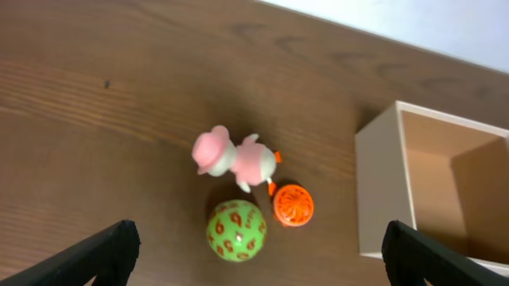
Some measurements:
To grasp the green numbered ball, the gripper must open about sixty-three millimetres.
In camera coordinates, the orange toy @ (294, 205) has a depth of three hundred twenty-eight millimetres.
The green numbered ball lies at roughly two hundred sixty-three millimetres from the camera.
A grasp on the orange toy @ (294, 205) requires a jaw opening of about fifty-two millimetres.
